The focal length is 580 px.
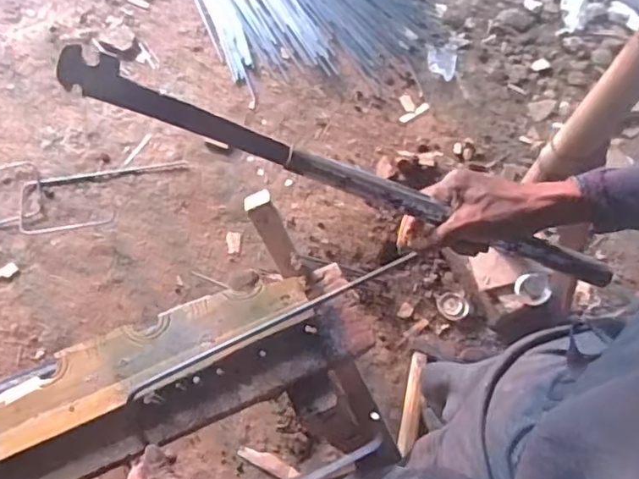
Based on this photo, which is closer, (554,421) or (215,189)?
(554,421)

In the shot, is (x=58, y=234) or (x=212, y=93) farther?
(x=212, y=93)

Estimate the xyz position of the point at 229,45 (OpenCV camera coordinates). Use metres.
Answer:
(-0.290, -0.626, 1.870)

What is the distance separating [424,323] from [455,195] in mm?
1050

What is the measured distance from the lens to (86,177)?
1.62m

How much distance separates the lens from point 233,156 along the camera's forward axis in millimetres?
1668

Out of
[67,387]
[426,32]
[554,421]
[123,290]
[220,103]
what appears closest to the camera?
[554,421]

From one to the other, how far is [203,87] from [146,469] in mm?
1437

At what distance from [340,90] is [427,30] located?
38.7 cm

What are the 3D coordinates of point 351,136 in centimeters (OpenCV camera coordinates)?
(9.7, -31.0, 175.6)

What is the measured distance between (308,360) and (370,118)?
4.028 ft

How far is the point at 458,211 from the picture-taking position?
546mm

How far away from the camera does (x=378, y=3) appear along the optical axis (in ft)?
6.44

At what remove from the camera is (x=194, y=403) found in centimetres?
67.9

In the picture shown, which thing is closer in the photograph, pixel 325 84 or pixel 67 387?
pixel 67 387

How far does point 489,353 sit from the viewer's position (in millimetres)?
1557

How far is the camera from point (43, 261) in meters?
1.54

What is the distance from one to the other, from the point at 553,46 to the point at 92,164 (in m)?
1.54

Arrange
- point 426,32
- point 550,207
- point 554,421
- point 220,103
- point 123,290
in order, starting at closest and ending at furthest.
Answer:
point 554,421 < point 550,207 < point 123,290 < point 220,103 < point 426,32

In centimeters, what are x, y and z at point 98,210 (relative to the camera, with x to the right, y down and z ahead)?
(-61.1, -8.1, 158.5)

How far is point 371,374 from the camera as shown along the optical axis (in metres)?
1.47

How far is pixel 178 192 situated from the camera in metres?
1.62

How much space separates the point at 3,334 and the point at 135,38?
3.283 ft
